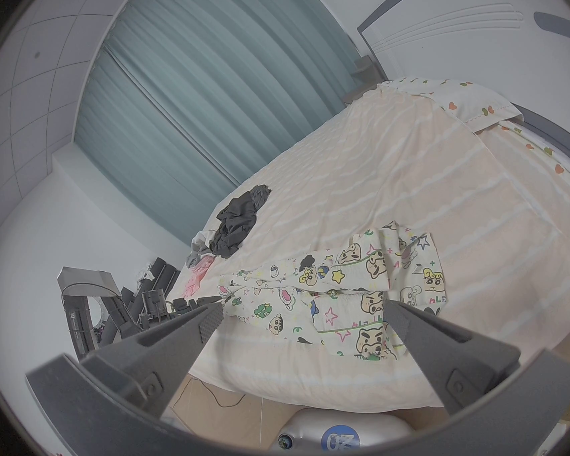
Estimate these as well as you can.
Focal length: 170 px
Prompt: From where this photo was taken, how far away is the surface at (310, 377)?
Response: 9.8 inches

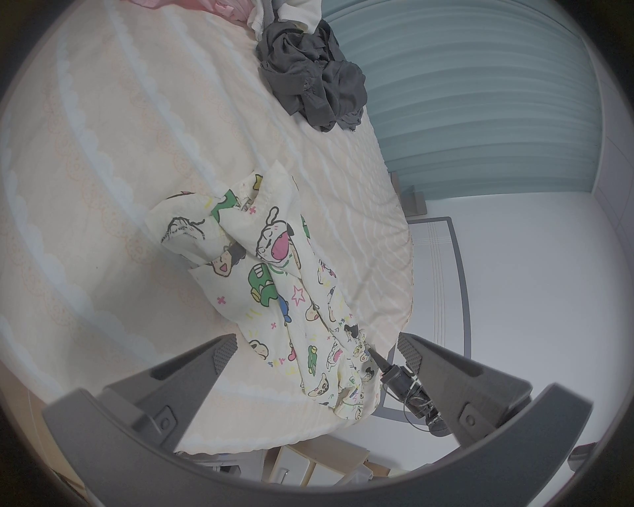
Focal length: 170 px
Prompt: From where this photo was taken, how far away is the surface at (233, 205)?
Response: 5.6 inches

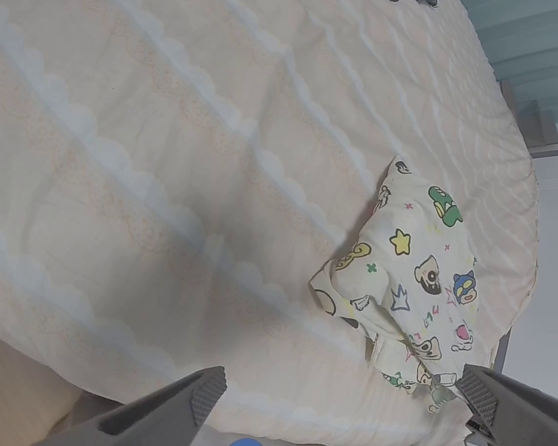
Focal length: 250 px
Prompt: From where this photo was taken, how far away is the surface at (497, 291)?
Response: 18.0 inches

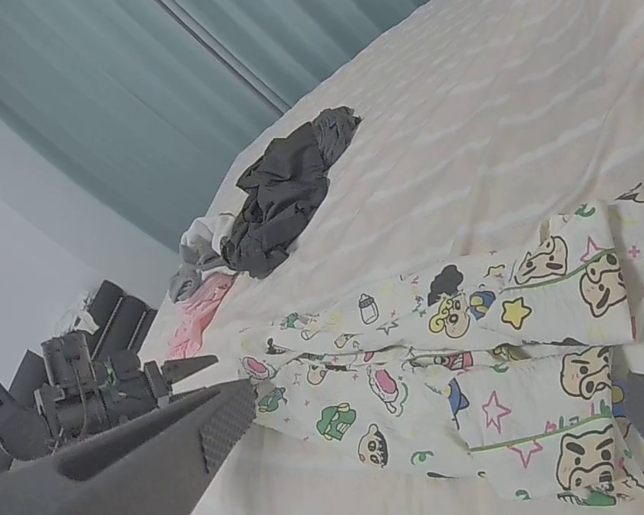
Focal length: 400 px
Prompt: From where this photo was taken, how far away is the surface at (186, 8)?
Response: 63.2 inches

